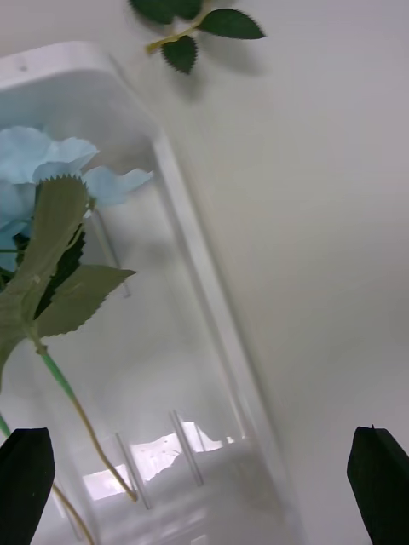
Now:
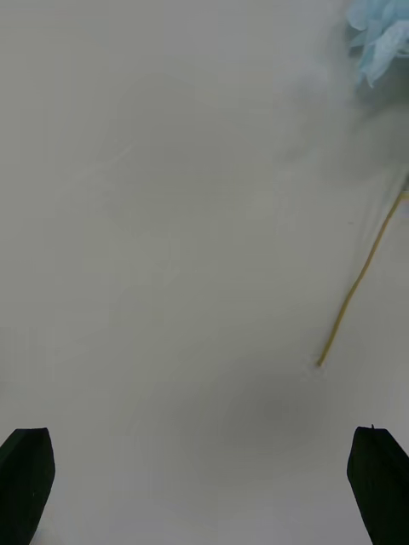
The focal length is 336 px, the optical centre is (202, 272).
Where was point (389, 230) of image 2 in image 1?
out of view
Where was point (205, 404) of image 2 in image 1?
out of view
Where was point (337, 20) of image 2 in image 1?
out of view
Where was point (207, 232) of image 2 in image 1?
out of view
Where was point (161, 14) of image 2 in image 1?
out of view
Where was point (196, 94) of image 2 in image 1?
out of view
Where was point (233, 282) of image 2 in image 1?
out of view
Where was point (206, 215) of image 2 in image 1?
out of view
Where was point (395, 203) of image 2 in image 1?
out of view
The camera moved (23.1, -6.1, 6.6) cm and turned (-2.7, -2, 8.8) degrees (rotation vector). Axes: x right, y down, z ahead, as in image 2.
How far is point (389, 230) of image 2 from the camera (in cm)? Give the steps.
Match in image 1: out of view, so can't triangulate
Depth ≈ 26.2 cm
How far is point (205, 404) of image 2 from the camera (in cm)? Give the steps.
Match in image 1: out of view, so can't triangulate
Depth ≈ 25.6 cm
